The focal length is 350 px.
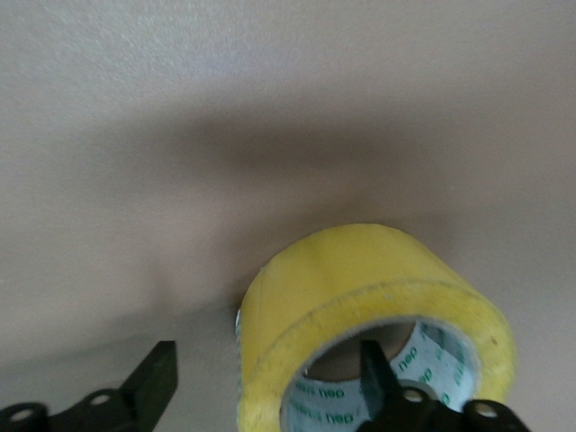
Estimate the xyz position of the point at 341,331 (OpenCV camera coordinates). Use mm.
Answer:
(17, 37, 116)

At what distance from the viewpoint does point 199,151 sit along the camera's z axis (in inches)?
5.15

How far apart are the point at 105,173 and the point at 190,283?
5.5cm

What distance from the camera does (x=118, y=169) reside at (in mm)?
128

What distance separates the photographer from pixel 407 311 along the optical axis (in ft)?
0.39

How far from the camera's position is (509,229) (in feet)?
0.55

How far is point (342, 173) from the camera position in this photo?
0.14m

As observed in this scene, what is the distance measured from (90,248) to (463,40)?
0.17 m

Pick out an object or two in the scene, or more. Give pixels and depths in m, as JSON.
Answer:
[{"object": "tape", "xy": [360, 279], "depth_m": 0.119}]

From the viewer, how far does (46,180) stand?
12.6cm

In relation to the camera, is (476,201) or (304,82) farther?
(476,201)

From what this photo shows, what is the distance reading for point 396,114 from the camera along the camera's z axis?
13.8cm

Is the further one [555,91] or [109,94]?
[555,91]

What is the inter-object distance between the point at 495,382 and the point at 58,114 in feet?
0.64

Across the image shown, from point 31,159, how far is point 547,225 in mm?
225

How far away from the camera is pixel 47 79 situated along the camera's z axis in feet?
0.38

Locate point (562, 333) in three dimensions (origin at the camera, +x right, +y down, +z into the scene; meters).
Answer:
(0.158, 0.066, 0.201)
